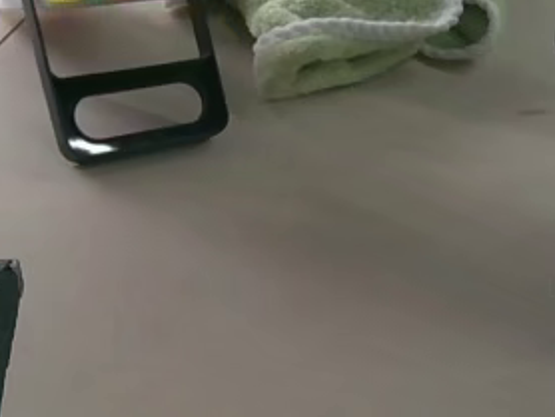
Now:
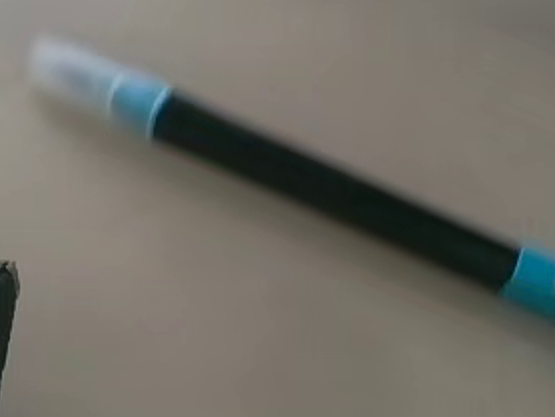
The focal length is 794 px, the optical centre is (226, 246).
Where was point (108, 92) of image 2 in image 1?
out of view
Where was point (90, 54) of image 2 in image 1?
out of view
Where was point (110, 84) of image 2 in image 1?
out of view
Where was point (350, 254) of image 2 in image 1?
out of view
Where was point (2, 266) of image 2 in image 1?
on the gripper
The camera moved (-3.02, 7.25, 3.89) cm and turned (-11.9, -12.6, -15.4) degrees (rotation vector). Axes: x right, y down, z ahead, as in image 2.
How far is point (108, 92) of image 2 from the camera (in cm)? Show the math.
In image 1: out of view, so can't triangulate
Depth by eye ≈ 16.8 cm
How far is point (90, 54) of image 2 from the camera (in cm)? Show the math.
In image 1: out of view, so can't triangulate
Depth by eye ≈ 17.5 cm
